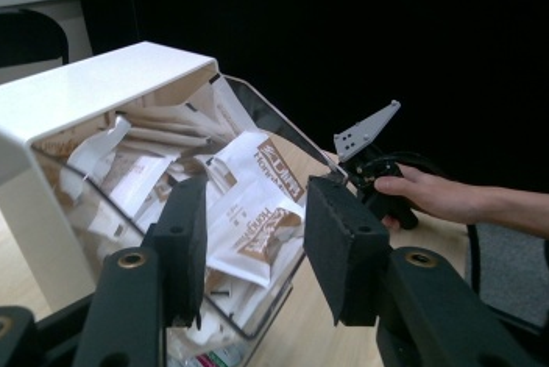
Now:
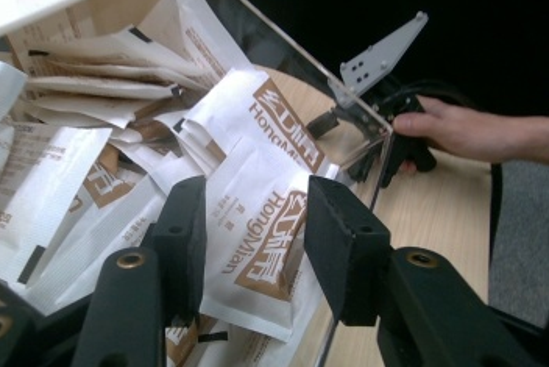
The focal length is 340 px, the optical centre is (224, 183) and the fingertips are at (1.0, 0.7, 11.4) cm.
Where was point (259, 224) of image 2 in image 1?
[254, 225]
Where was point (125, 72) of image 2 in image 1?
[177, 128]
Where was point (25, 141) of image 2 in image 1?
[118, 162]
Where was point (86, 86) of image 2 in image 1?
[153, 134]
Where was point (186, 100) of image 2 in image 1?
[213, 149]
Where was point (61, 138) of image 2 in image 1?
[142, 161]
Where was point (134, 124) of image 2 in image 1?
[180, 160]
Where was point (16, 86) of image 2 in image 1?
[124, 130]
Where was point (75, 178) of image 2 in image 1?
[149, 184]
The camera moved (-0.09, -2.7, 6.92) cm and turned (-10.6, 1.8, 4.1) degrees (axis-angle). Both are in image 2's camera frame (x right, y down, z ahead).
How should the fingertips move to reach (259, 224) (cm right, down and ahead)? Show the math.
Same point in image 1: (254, 225)
Lens distortion: small
Without the rotation = (254, 225) rotated by (10.6, -1.8, -4.1) degrees = (244, 160)
Parallax in y = 160 - 224 = -64 px
Pixels from centre = 160 - 183 = -23 px
Depth = (focal length · move down - pixels from centre · move ahead) / parallax = (340 · (-2.7) - (-23) · 6.92) / (-64) = (-918 - (-159.16)) / (-64) = -758.84 / (-64) = 11.9 cm
Right of the camera = (x - centre x) · depth / focal length = (259 - 224) · 11.9 / 340 = 1.2 cm
Down from the camera = (y - centre y) · depth / focal length = (224 - 183) · 11.9 / 340 = 1.4 cm
From the fingertips = (right, down, depth) - fingertips = (1.2, 1.4, 11.9) - (1.0, 0.7, 11.4) = (0.2, 0.7, 0.5) cm
Between the fingers? yes
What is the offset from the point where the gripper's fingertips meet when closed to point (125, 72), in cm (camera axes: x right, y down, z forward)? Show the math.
Same point in image 1: (177, 128)
Lens distortion: small
Without the rotation = (177, 128) rotated by (10.6, -1.8, -4.1) degrees = (157, 64)
Parallax in x = 157 - 125 = 32 px
Pixels from centre = 157 - 224 = -67 px
Depth = (focal length · move right - pixels from centre · move ahead) / parallax = (340 · (-0.09) - (-67) · 6.92) / 32 = (-30.6 - (-463.64)) / 32 = 433.04 / 32 = 13.5 cm
Right of the camera = (x - centre x) · depth / focal length = (125 - 224) · 13.5 / 340 = -3.9 cm
Down from the camera = (y - centre y) · depth / focal length = (72 - 183) · 13.5 / 340 = -4.4 cm
From the fingertips = (right, down, depth) - fingertips = (-3.9, -4.4, 13.5) - (1.0, 0.7, 11.4) = (-4.9, -5.1, 2.1) cm
Between the fingers? no
